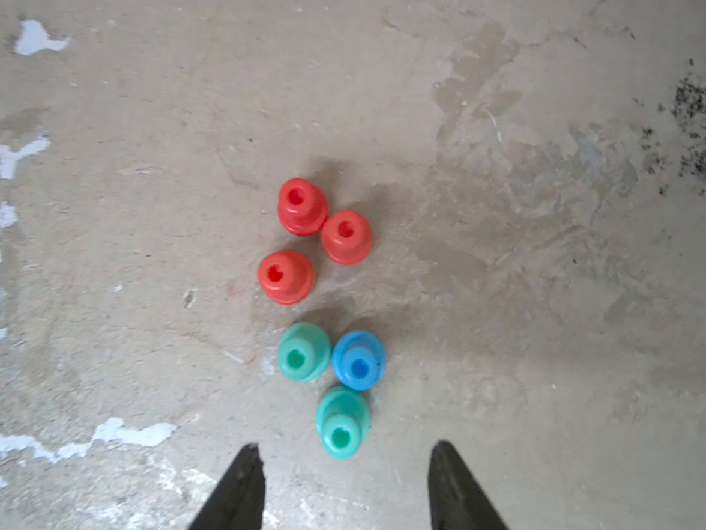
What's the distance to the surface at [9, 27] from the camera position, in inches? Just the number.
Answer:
8.8
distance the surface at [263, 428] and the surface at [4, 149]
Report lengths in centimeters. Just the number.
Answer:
20.2
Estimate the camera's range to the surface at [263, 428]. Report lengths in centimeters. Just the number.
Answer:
20.8
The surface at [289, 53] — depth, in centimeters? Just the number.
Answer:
22.4
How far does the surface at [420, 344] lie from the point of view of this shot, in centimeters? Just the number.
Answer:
21.2
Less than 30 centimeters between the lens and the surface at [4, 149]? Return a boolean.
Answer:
true
